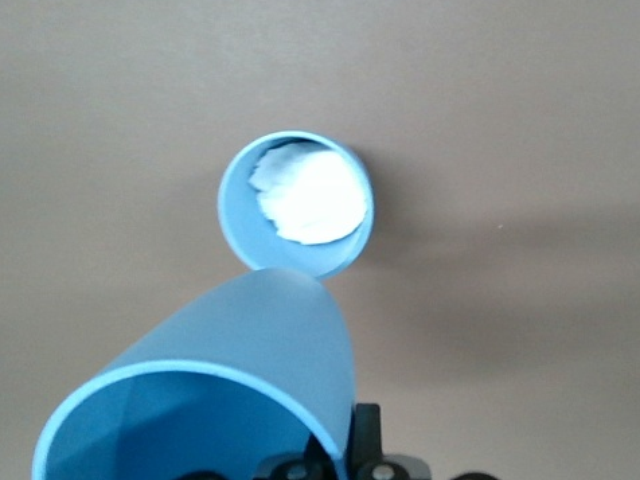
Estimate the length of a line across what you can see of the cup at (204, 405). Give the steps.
Physical size: about 6.6 cm
Opposite edges: (72, 392), (349, 420)
Apparent size = sqrt((349 - 72)^2 + (420 - 392)^2) = 278 px
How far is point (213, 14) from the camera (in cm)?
34.0
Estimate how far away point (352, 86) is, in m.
0.35
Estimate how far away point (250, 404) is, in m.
0.20
